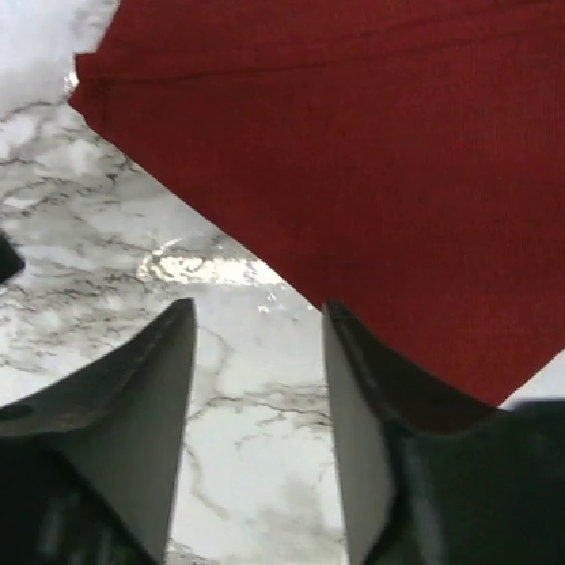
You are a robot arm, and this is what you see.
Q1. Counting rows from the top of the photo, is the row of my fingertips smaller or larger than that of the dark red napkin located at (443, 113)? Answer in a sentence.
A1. The row number is larger for the fingertips.

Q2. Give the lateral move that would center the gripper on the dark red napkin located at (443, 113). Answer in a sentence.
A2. Lining my fingers up with the dark red napkin located at (443, 113) takes a sideways move of 68 mm right.

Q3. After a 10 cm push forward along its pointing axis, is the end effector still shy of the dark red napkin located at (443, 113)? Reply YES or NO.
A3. NO

